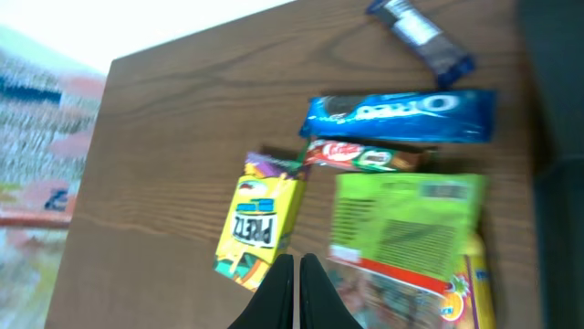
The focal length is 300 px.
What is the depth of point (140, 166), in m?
0.509
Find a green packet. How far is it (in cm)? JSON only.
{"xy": [406, 215], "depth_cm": 25.4}
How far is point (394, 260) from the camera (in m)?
0.248
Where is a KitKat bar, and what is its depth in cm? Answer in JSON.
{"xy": [351, 156], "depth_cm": 30.7}
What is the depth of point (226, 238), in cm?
35.5
